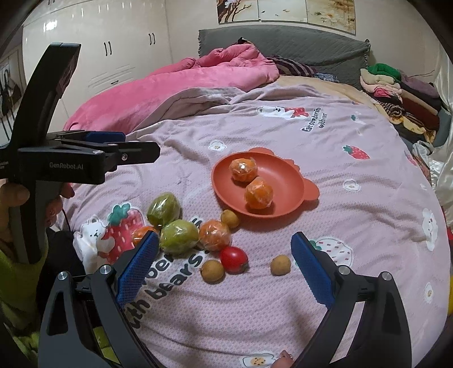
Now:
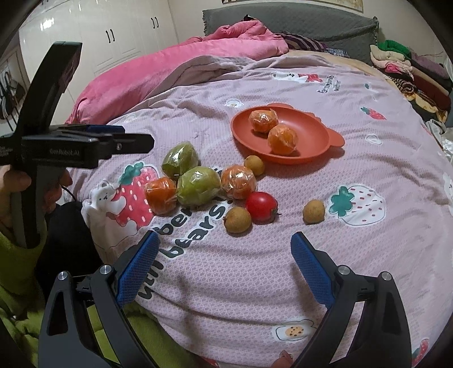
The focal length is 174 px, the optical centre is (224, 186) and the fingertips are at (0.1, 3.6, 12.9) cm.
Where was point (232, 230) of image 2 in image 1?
[207, 279]
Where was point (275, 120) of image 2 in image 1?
[254, 170]
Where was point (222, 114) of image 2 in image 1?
[205, 160]
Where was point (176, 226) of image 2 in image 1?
[159, 270]
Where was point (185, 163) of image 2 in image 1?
[167, 215]
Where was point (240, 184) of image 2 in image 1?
[215, 240]
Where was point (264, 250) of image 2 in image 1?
[233, 298]
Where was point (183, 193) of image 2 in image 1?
[165, 244]
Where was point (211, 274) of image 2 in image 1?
[188, 315]
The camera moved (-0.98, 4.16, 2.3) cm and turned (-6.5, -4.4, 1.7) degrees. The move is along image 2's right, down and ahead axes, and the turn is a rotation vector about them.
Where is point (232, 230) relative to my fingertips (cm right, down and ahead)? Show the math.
Same point in image 1: (207, 279)
Lens distortion: too large to triangulate
Depth ~ 16.0 cm
Right of the camera = (x - centre x) * depth / focal length = (232 - 224) * 16.0 / 174 = 0.7 cm
Down from the camera = (y - centre y) * depth / focal length = (230 - 186) * 16.0 / 174 = 4.0 cm
Offset = (right, down, depth) - fingertips = (0.7, 4.0, 16.0) - (0.1, 3.6, 12.9) = (0.6, 0.4, 3.1) cm
If I closed now, would that point be between the fingertips? no
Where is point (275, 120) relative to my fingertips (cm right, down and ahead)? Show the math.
Same point in image 1: (254, 170)
Lens distortion: too large to triangulate
Depth ~ 23.8 cm
Right of the camera ~ 7.6 cm
Down from the camera ~ -9.8 cm
Offset = (right, down, depth) - fingertips = (7.6, -9.8, 23.8) - (0.1, 3.6, 12.9) = (7.5, -13.4, 10.9) cm
If I closed now, would that point be between the fingertips? no
